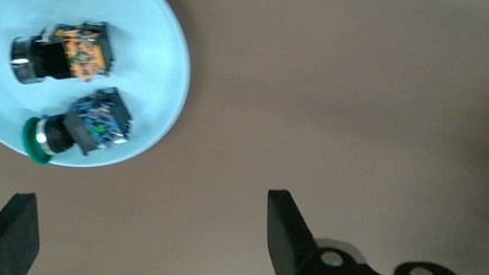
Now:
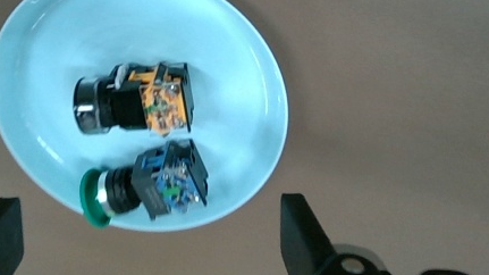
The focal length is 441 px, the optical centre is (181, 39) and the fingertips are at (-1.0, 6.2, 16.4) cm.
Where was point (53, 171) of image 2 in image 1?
out of view
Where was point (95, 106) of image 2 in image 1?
[29, 59]
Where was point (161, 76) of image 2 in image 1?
[82, 32]
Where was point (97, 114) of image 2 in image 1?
[30, 66]
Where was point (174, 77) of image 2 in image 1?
[93, 32]
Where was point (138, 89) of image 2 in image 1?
[61, 42]
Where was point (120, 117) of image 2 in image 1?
[50, 67]
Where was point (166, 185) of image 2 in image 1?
[92, 124]
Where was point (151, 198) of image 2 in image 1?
[81, 136]
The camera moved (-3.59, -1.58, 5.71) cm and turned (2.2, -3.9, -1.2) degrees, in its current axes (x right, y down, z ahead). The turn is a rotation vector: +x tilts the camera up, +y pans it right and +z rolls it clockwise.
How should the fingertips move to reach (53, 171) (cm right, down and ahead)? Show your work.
Same point in image 1: out of view, so can't triangulate
Depth by eye: about 30.2 cm
Right of the camera = (x - centre x) * depth / focal length = (53 - 181) * 30.2 / 441 = -8.8 cm
Down from the camera = (y - centre y) * depth / focal length = (171 - 39) * 30.2 / 441 = 9.0 cm
Offset = (right, down, depth) - fingertips = (-8.8, 9.0, 30.2) - (-1.0, 6.2, 16.4) = (-7.8, 2.8, 13.8) cm
If I closed now, would that point be between the fingertips? no
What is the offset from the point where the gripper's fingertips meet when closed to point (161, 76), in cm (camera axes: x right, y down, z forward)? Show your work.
Same point in image 1: (82, 32)
Lens distortion: small
Corrected for the turn = (82, 32) rotated by (-2.2, 3.9, 1.2) degrees = (113, 47)
Parallax in x = 113 - 161 = -48 px
Pixels from centre = 113 - 181 = -68 px
Depth = (focal length * move right - pixels from centre * move ahead) / parallax = (441 * (-3.59) - (-68) * 5.71) / (-48) = (-1583.19 - (-388.28)) / (-48) = -1194.91 / (-48) = 24.9 cm
Right of the camera = (x - centre x) * depth / focal length = (161 - 181) * 24.9 / 441 = -1.1 cm
Down from the camera = (y - centre y) * depth / focal length = (76 - 39) * 24.9 / 441 = 2.1 cm
Offset = (right, down, depth) - fingertips = (-1.1, 2.1, 24.9) - (-1.0, 6.2, 16.4) = (-0.1, -4.1, 8.5) cm
If I closed now, would that point be between the fingertips? no
